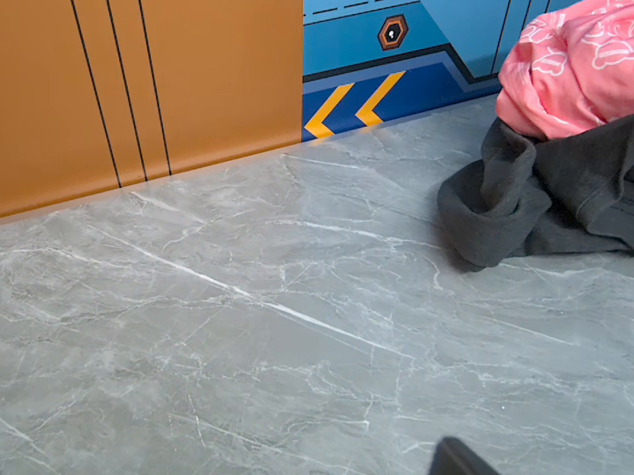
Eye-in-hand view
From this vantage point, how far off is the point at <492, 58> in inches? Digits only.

29.6

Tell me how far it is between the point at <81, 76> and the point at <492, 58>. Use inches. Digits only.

24.0

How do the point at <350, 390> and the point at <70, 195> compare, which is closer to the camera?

point at <350, 390>

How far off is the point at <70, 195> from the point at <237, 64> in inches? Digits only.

11.0

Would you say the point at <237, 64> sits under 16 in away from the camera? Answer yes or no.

No

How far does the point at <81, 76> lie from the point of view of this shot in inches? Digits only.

18.6

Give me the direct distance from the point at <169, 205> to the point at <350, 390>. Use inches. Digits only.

11.6

